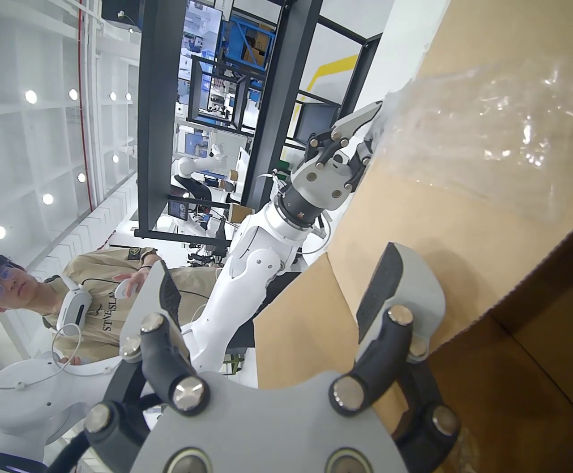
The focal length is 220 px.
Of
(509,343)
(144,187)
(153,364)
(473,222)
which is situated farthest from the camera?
(144,187)

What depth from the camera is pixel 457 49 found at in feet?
0.317

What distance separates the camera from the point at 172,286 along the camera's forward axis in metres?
0.100

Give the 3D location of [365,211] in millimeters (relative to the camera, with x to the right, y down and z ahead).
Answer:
(58, -17, 152)

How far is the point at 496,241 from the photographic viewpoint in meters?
0.077

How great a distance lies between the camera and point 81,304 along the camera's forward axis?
657mm

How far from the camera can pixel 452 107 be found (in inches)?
3.82

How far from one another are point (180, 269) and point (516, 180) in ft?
3.003

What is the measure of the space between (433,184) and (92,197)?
556.2 cm

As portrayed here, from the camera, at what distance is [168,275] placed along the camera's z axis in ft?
0.332

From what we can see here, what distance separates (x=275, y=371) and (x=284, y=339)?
0.081 feet

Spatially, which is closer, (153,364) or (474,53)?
(153,364)

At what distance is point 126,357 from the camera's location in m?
0.071

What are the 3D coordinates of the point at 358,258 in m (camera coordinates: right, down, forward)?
(0.053, 0.016, 0.151)

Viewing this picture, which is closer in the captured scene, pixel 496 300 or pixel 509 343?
pixel 496 300

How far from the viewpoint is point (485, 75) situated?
0.272 feet

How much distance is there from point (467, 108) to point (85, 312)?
973 millimetres

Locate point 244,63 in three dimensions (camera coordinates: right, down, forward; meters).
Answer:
(-0.431, -1.917, 2.269)

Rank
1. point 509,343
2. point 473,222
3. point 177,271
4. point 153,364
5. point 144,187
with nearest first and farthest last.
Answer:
1. point 153,364
2. point 473,222
3. point 509,343
4. point 144,187
5. point 177,271

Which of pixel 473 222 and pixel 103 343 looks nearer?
pixel 473 222

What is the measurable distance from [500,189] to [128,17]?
366.0 cm

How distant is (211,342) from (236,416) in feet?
1.151

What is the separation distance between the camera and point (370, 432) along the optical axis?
5.0 centimetres
